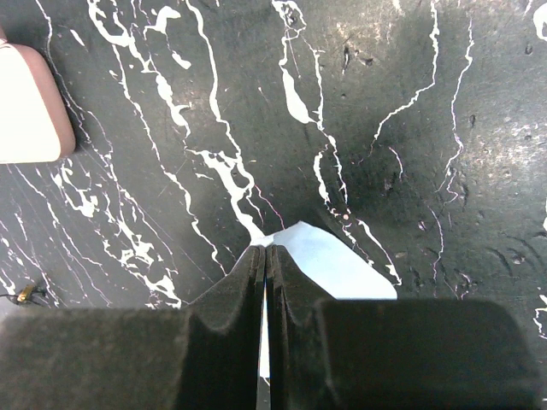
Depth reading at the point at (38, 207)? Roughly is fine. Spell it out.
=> Two hundred seventy-three millimetres
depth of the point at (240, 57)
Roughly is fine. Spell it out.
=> One hundred sixty-two millimetres
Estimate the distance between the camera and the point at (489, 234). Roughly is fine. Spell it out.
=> One hundred fifty-five millimetres
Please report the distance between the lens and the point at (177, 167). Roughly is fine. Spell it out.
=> Two hundred four millimetres
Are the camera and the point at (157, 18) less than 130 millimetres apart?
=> No
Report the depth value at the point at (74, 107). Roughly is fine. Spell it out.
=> Two hundred thirteen millimetres
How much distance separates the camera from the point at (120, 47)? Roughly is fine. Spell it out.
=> One hundred eighty-three millimetres
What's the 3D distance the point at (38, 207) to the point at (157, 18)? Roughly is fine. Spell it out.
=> One hundred ninety-six millimetres
